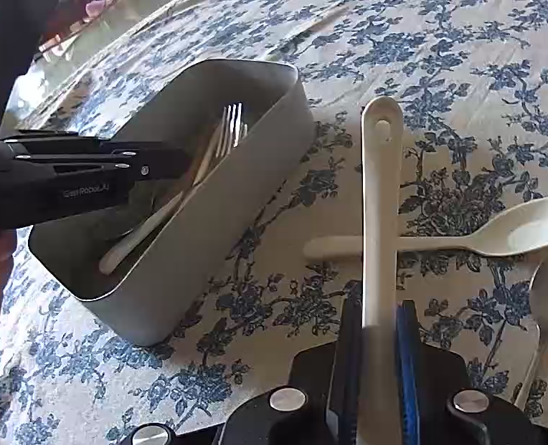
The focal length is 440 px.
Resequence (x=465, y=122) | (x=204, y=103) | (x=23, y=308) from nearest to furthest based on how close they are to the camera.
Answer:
(x=465, y=122) < (x=23, y=308) < (x=204, y=103)

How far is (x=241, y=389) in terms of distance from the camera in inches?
8.49

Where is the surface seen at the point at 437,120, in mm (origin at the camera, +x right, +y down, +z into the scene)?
(115, -74, 294)

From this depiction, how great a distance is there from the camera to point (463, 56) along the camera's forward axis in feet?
1.109

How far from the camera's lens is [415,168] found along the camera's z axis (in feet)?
0.890

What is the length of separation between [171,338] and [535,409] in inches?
7.75

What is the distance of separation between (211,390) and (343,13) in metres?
0.416

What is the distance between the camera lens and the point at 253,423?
74mm

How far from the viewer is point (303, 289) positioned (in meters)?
0.243

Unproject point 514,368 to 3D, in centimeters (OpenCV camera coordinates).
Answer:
(10.7, 6.9, 17.3)

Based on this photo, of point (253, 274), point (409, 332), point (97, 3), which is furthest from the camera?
point (97, 3)

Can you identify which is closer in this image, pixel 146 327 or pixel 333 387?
pixel 333 387

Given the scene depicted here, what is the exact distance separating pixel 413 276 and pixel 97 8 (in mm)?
1656

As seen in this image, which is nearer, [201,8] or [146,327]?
[146,327]

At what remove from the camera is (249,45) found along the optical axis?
46.8 cm

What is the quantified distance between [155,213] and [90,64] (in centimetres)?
43.0

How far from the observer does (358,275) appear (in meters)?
0.236

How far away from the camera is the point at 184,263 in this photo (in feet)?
0.801

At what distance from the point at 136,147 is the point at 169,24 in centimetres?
44.7

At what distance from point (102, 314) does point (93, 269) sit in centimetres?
9.7

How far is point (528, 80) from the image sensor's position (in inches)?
11.48

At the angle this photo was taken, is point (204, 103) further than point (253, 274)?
Yes

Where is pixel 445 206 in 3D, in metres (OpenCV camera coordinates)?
(0.100, -0.009, 0.244)
